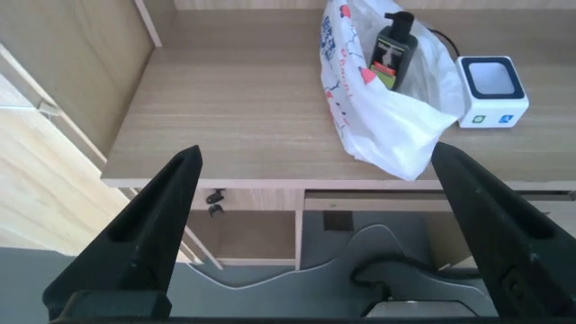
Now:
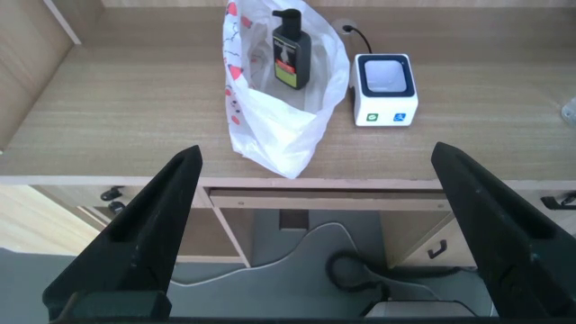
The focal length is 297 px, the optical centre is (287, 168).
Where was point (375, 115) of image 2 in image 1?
[482, 117]
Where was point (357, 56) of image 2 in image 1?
[460, 58]
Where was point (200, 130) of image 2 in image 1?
[304, 133]
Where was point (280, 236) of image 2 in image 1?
[326, 238]
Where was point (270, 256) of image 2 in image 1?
[318, 259]
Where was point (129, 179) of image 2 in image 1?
[241, 181]
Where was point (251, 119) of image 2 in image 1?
[378, 120]
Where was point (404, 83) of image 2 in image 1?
[511, 85]
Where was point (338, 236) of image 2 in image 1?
[384, 238]
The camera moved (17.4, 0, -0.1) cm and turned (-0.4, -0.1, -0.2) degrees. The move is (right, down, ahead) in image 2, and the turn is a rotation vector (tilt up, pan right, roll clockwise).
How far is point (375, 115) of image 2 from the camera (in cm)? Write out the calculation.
Match in image 1: (482, 117)
Lens distortion: small
Without the rotation = (482, 117) rotated by (0.4, 0.1, 0.2) degrees = (483, 115)
Shift in x = 483 - 375 = 108 px
Pixels from centre = 483 - 287 = 196 px
Depth = (focal length * move right - pixels from centre * move ahead) / shift = (297 * 17.4 - 196 * (-0.1)) / 108 = (5167.8 - (-19.6)) / 108 = 5187.4 / 108 = 48.0 cm
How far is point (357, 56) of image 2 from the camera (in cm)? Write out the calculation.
Match in image 1: (460, 58)
Lens distortion: small
Without the rotation = (460, 58) rotated by (0.4, 0.1, 0.2) degrees = (462, 56)
Shift in x = 462 - 357 = 105 px
Pixels from centre = 462 - 287 = 175 px
Depth = (focal length * move right - pixels from centre * move ahead) / shift = (297 * 17.4 - 175 * (-0.1)) / 105 = (5167.8 - (-17.5)) / 105 = 5185.3 / 105 = 49.4 cm
